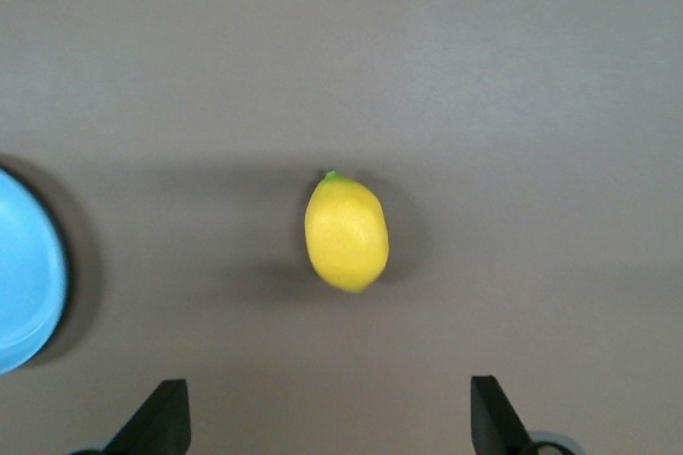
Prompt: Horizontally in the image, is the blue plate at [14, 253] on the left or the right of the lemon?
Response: left

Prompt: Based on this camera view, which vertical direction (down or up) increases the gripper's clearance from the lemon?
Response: down

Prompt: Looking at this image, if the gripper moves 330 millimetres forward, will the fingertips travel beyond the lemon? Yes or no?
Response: yes

